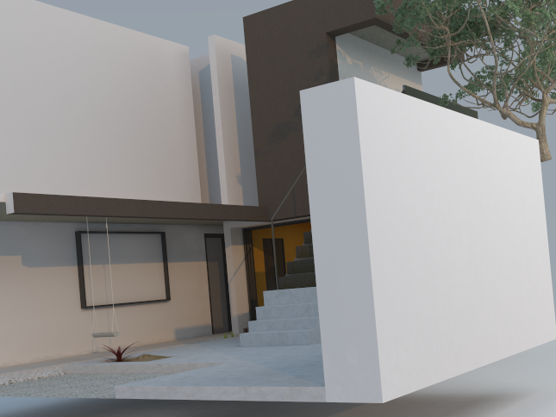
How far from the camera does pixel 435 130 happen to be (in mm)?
6587

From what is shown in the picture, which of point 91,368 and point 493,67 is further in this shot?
point 493,67

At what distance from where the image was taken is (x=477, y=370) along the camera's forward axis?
1131 cm

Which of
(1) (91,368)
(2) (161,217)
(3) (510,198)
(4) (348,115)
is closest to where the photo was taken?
(4) (348,115)

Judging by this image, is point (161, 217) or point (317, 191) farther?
point (161, 217)

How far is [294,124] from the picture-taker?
13.5m

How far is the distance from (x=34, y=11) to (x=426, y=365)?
380 inches

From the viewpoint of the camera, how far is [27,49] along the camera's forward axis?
12629mm

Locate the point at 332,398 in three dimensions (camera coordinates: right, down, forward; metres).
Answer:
(0.40, 1.41, 5.58)

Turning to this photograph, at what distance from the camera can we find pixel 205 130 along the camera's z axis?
16272 mm

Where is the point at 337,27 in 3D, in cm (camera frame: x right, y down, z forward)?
(101, -304, 1302)

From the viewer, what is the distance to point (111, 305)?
43.0ft

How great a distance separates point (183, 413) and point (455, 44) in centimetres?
640

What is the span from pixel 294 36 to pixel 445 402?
735cm

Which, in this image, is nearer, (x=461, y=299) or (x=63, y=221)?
(x=461, y=299)

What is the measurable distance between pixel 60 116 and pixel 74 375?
4.98 metres

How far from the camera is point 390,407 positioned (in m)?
8.73

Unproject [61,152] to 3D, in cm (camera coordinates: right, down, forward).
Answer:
(-354, -90, 1287)

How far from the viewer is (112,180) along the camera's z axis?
44.8 ft

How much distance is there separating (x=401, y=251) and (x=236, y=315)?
358 inches

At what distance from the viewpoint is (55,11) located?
13187 mm

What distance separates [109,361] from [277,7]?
23.0 feet

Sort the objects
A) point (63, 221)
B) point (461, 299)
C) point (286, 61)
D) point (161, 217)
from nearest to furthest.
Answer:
point (461, 299)
point (161, 217)
point (63, 221)
point (286, 61)
